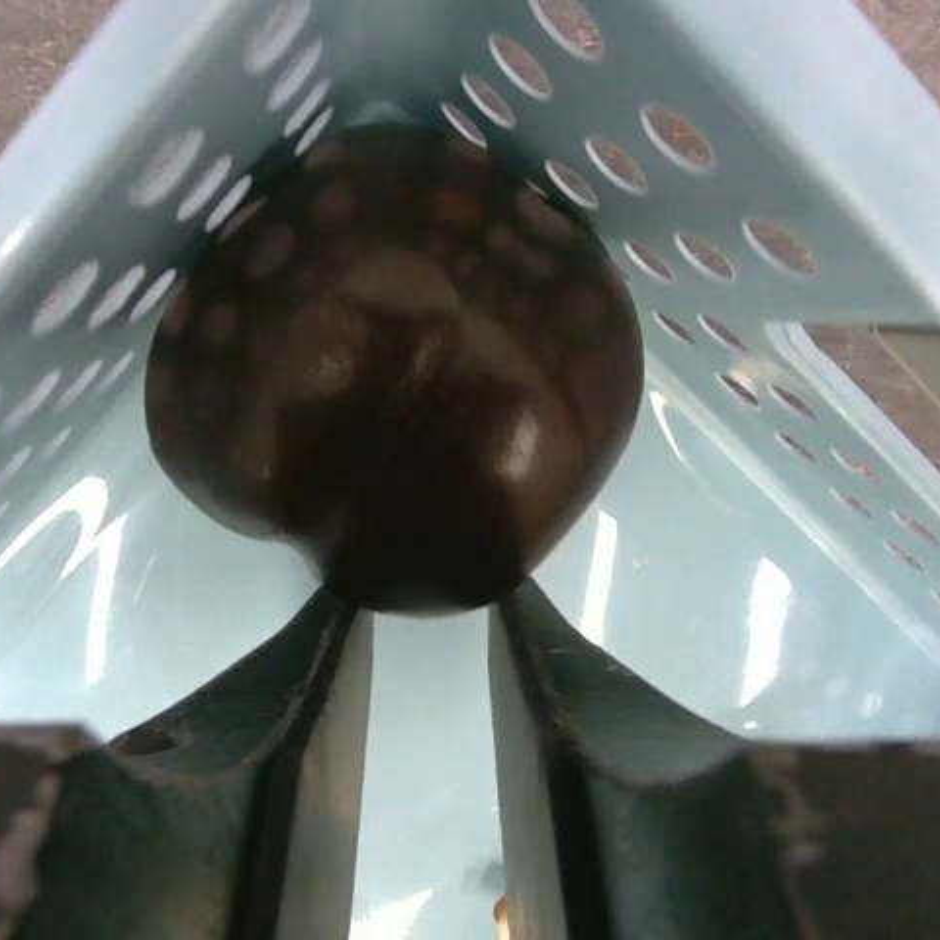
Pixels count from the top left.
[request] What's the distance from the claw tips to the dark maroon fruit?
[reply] 60 mm
